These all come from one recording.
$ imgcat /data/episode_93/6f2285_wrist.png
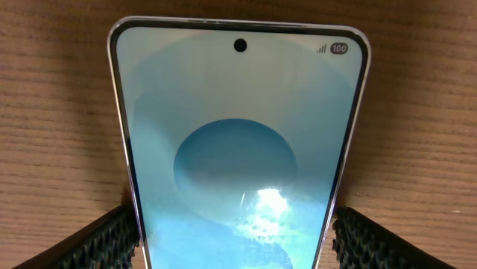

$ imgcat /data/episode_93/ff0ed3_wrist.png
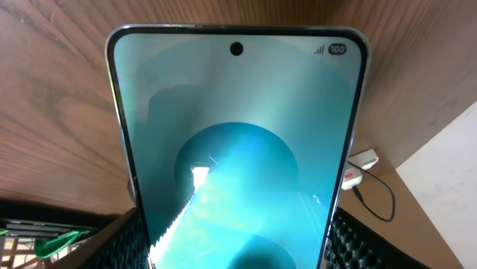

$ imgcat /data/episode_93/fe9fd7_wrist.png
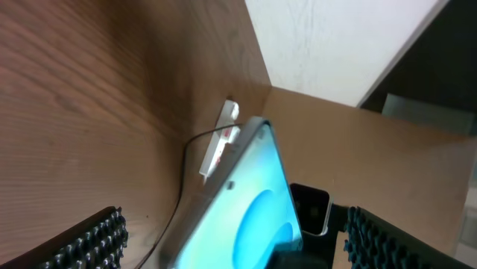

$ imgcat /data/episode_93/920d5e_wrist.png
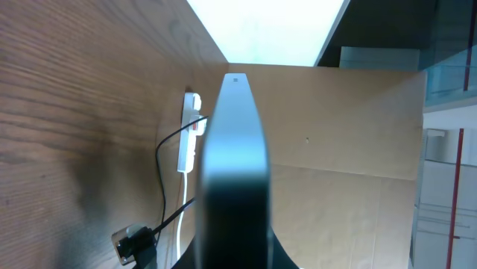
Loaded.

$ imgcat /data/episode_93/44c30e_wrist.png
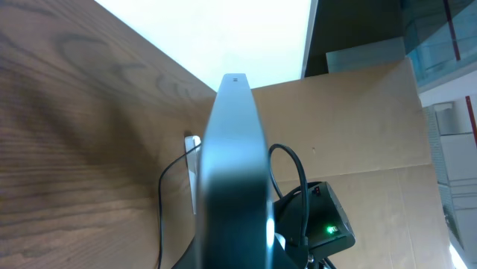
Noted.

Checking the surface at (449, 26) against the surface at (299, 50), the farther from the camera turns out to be the surface at (449, 26).
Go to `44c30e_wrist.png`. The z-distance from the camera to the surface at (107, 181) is 14.2 inches.
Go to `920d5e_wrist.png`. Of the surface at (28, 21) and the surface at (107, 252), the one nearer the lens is the surface at (28, 21).
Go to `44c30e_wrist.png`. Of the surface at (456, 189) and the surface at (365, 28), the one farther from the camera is the surface at (456, 189).
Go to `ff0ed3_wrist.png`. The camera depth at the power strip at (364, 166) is 22.2 inches.
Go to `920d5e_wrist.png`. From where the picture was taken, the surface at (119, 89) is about 14.9 inches away.
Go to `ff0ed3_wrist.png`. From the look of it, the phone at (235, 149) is 3.0 inches from the camera.
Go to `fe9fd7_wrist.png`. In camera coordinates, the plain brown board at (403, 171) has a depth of 34.8 inches.
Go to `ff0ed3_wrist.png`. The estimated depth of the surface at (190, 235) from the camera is 3.6 inches.
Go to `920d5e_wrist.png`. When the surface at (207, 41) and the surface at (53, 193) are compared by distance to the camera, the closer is the surface at (53, 193).
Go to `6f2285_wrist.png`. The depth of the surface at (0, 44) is 2.7 inches.
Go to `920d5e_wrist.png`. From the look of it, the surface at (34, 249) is 10.4 inches from the camera.
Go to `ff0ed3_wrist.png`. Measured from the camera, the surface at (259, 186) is 3.2 inches away.
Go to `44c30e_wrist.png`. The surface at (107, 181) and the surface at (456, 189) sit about 151.9 inches from each other.
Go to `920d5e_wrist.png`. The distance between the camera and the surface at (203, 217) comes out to 1.9 inches.
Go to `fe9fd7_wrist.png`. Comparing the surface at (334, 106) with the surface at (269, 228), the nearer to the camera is the surface at (269, 228).
